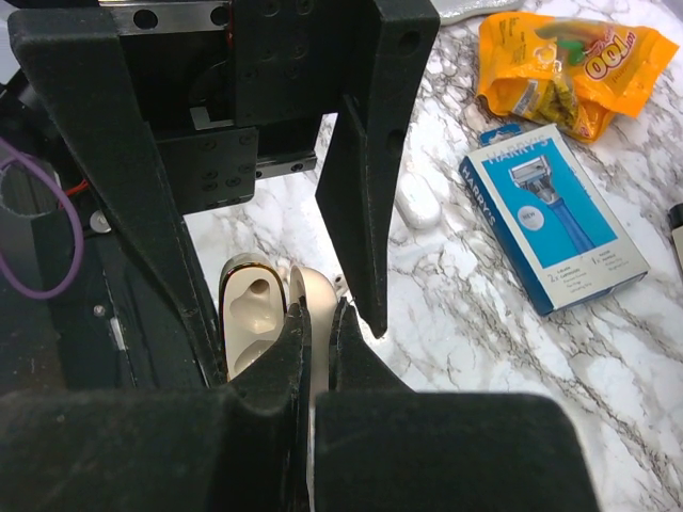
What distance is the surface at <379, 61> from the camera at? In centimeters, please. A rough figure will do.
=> 13 centimeters
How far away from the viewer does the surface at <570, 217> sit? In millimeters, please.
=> 437 millimeters
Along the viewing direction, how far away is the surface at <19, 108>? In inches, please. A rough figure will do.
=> 14 inches
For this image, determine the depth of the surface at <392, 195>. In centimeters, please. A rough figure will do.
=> 16 centimeters
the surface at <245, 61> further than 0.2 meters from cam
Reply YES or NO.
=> NO
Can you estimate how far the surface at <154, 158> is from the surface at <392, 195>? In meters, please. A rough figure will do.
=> 0.08 meters
